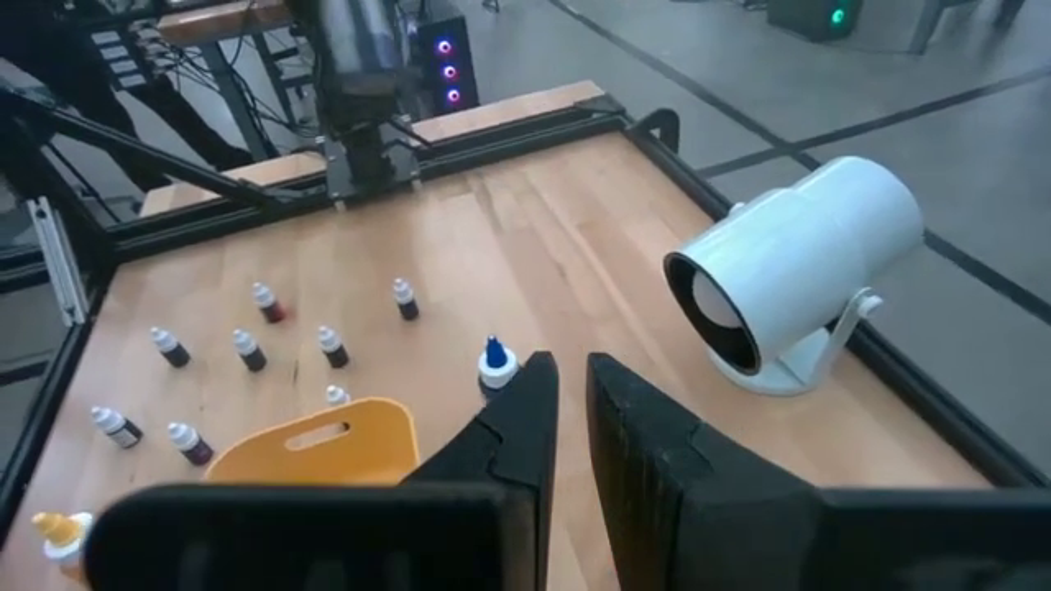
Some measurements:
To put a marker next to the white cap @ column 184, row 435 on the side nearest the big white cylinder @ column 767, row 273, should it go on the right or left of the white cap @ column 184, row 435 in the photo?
right
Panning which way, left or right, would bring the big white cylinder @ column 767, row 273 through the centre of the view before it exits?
right
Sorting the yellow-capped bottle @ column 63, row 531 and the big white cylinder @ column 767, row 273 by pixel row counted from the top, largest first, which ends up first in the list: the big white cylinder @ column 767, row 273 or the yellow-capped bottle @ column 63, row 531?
the yellow-capped bottle
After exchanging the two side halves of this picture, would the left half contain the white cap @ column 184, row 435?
no
